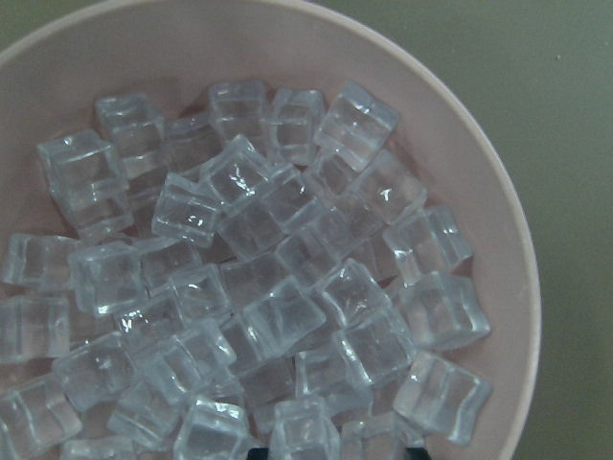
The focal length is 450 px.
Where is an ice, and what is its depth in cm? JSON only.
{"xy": [442, 397], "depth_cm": 15.7}
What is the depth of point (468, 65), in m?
0.250
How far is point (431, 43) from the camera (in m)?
0.248
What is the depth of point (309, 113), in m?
0.183
